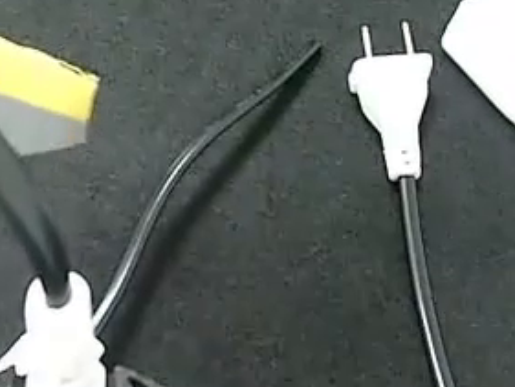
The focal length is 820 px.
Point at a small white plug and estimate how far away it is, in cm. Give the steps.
Pixel: (391, 85)
Edges: (357, 97), (425, 104)
Span in the image = sqrt((425 - 357)^2 + (104 - 97)^2) = 68 px
True span ≈ 2.1 cm
Depth = focal length * true span / span in the image = 820 * 2.1 / 68 = 25.3 cm
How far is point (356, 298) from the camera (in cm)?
23.9
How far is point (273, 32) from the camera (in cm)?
28.2
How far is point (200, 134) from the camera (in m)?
0.27
